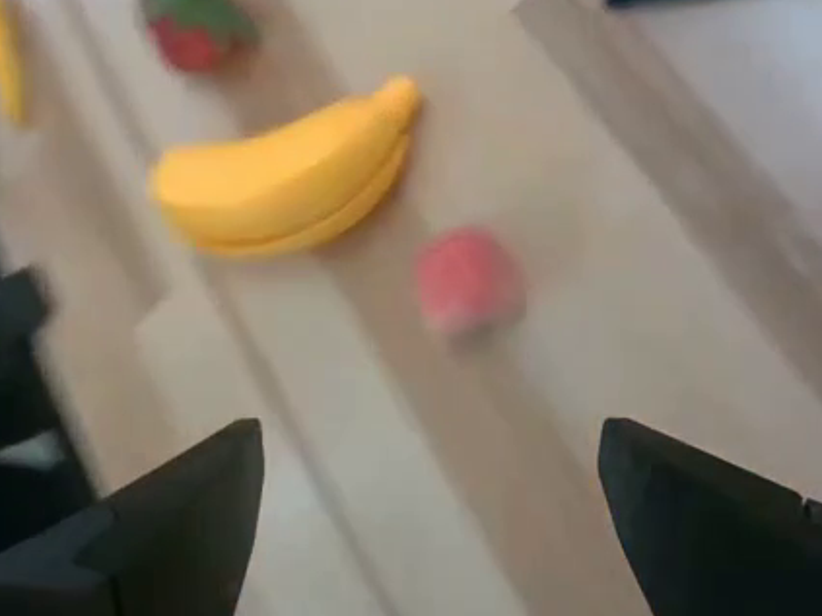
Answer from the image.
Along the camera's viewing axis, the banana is 17.3 centimetres out.
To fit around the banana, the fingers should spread 3.6 centimetres.
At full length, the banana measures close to 7.9 centimetres.
